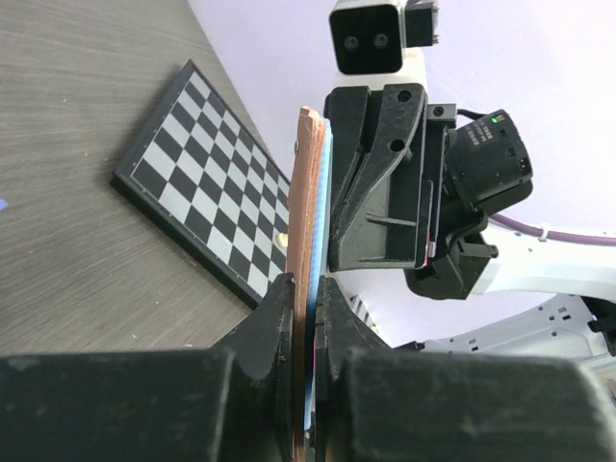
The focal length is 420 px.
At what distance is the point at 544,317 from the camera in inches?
18.29

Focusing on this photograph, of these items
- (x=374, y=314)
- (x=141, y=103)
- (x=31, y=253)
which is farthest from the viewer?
(x=374, y=314)

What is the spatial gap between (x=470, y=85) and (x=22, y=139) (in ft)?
2.13

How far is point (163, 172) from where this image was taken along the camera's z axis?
443 mm

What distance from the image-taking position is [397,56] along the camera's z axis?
246mm

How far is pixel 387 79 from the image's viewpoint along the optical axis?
0.26 metres

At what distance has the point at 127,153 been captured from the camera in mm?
406

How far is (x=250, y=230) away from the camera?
1.820ft

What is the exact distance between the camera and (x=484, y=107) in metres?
0.70

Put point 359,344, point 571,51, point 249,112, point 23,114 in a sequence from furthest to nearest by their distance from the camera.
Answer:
1. point 249,112
2. point 571,51
3. point 23,114
4. point 359,344

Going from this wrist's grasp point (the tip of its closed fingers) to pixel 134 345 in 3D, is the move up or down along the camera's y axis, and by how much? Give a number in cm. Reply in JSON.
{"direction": "down", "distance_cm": 7.6}

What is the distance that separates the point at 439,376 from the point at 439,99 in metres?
0.76

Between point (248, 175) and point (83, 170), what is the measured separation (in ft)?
0.89

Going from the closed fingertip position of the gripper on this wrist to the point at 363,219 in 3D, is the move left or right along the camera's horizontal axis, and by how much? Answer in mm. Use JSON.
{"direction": "right", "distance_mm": 27}

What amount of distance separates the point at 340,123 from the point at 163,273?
0.26 meters

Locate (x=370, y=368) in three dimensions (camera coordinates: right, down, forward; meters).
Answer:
(0.006, 0.013, 0.038)

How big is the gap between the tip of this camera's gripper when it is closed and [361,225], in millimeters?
47

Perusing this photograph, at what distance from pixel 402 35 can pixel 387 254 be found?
0.13 meters

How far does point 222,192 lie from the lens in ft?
1.74

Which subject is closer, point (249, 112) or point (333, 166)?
point (333, 166)

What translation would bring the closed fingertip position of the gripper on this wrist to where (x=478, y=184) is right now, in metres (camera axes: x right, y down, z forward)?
(0.129, -0.053, 0.157)

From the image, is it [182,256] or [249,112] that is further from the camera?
[249,112]

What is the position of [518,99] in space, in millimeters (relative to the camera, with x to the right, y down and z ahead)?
(351, -219, 688)

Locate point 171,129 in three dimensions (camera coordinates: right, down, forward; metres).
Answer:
(-0.161, -0.120, 0.492)

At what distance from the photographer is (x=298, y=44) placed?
755mm

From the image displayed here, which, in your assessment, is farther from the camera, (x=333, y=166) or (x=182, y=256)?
(x=182, y=256)

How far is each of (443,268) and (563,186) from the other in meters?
0.51
